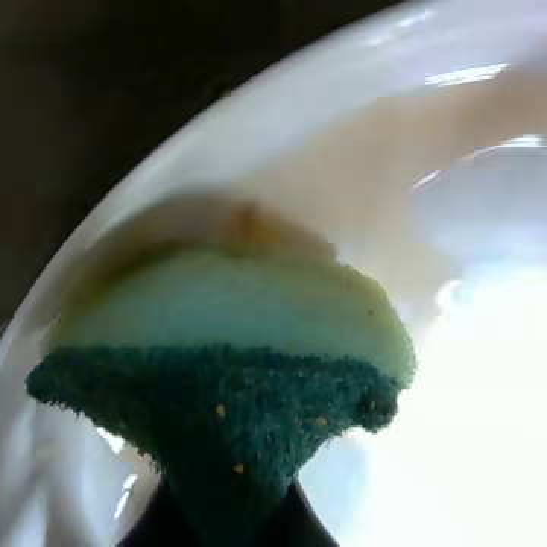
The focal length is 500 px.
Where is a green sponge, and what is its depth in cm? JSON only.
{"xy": [233, 356], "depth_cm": 6.9}
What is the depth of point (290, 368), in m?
0.07
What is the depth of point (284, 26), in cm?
7.2
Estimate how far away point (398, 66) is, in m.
0.07
